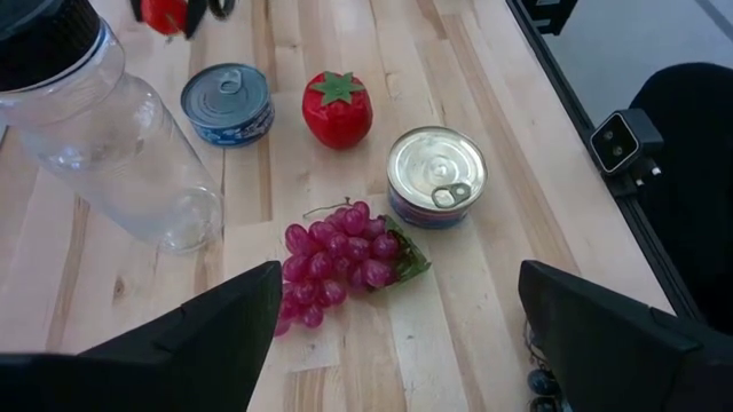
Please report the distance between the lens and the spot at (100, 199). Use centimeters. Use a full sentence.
In camera coordinates, the spot at (100, 199) has a depth of 23.0 centimeters.
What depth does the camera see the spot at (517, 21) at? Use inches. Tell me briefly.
The spot at (517, 21) is at a depth of 18.6 inches.
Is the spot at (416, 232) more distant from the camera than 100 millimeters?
Yep.
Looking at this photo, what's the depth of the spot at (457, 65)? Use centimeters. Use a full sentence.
Along the camera's viewing axis, the spot at (457, 65) is 43.0 centimeters out.
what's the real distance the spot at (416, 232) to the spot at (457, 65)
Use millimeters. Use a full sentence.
A straight line from the spot at (416, 232) to the spot at (457, 65) would be 223 millimeters long.
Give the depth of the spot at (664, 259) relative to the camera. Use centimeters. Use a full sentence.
The z-distance from the camera to the spot at (664, 259) is 31.9 centimeters.
